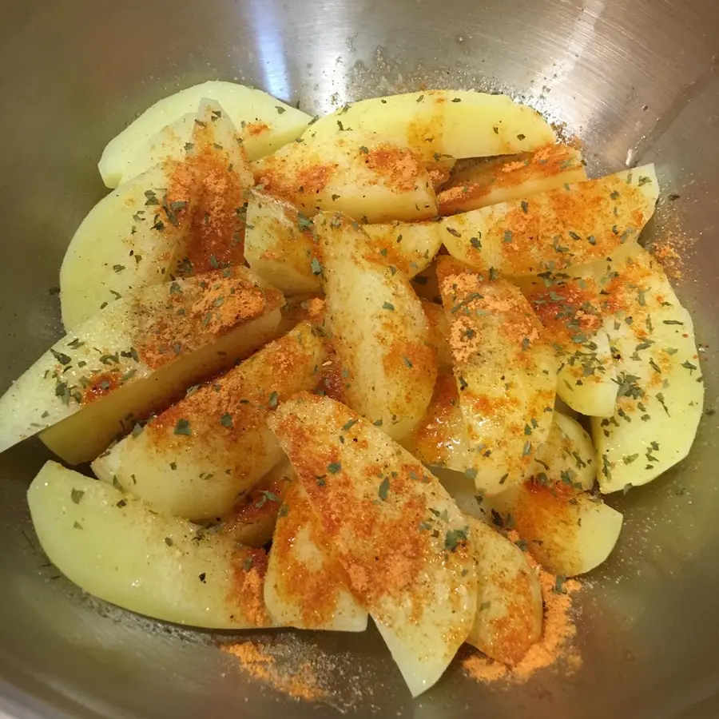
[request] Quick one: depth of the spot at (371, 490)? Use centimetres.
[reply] The spot at (371, 490) sits about 27.7 cm away.
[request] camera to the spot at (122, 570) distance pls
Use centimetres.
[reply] 27.6 cm.
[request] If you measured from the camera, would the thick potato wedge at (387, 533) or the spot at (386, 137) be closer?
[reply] I'd say the thick potato wedge at (387, 533).
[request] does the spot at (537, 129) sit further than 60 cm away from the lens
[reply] no
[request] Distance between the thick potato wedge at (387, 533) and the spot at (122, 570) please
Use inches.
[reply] My estimate is 2.9 in.
